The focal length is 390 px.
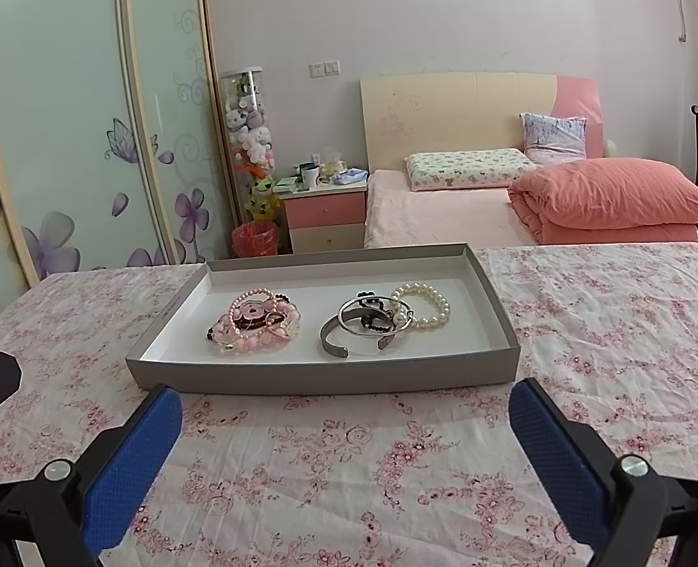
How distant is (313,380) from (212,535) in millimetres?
138

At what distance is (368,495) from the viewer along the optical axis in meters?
0.215

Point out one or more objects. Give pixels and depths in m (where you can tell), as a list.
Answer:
- white pearl bracelet (423, 303)
- grey shallow tray (321, 372): 0.285 m

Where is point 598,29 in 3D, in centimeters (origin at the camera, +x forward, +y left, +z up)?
(173.7, -159.6, 159.4)

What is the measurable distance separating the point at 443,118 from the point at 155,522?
2274mm

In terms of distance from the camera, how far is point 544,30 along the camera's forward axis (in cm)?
180.9

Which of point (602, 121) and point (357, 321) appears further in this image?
point (602, 121)

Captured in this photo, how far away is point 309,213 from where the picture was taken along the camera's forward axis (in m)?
2.113

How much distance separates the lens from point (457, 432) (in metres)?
0.251

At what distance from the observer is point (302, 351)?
354 mm

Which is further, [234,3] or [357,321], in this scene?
[234,3]

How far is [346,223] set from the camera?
2.113 m

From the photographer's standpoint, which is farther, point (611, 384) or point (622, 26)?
point (622, 26)

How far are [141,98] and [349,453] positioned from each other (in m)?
1.706

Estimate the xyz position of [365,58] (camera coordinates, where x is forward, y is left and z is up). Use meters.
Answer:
(2.019, -0.096, 1.299)

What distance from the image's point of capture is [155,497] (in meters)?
0.215

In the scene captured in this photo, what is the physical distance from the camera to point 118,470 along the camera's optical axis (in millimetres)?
67

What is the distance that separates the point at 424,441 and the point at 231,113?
86.07 inches
